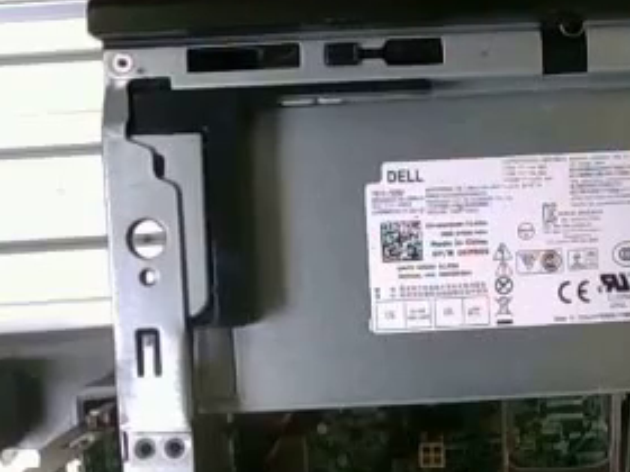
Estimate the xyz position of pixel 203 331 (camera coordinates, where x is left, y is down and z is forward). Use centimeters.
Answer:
(2.7, 2.4, 22.2)

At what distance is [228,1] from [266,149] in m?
0.036

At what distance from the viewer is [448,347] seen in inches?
8.68

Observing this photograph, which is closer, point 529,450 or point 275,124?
point 275,124

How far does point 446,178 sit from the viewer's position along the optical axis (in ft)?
0.727

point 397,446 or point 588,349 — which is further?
point 397,446

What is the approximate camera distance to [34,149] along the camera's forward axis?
1.289ft

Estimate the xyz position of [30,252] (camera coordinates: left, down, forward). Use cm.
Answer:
(12.0, 0.8, 39.2)

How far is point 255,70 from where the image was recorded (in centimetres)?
21.6

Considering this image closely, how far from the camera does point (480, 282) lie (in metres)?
0.220

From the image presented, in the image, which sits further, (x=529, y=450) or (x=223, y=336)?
(x=529, y=450)

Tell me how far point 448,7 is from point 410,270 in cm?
6.4

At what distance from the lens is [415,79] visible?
0.699 ft

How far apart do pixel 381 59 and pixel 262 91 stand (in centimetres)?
3.0

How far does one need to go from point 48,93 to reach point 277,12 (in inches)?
8.09

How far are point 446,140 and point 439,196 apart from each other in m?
0.014

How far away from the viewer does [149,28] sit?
8.54 inches

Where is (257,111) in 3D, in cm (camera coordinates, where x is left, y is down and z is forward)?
(1.4, -3.1, 22.6)

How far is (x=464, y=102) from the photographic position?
221mm

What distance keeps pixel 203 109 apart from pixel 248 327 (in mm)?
54

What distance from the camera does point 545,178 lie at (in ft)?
0.719
